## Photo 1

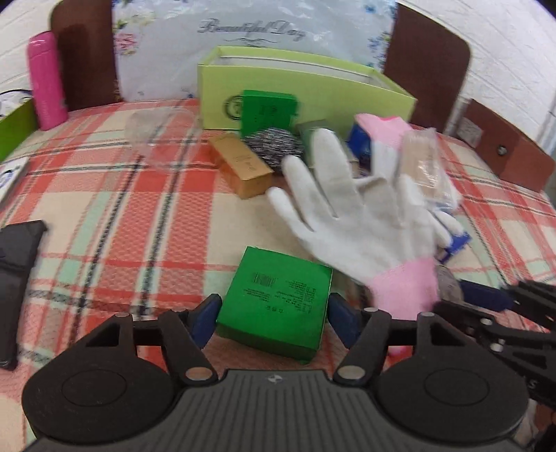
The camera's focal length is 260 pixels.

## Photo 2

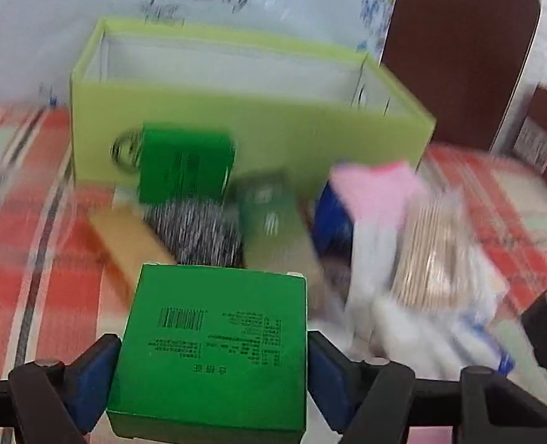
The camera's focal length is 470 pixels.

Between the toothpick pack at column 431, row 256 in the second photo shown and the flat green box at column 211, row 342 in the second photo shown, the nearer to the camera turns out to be the flat green box.
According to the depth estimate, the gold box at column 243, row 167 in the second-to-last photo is 22.5cm from the camera.
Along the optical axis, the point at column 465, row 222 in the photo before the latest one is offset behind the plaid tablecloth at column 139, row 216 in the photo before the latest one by 6.1cm.
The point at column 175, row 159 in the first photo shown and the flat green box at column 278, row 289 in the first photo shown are 19.3cm apart.
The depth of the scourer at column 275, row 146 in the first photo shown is 23.9cm.
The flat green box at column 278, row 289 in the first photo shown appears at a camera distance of 14.6cm.
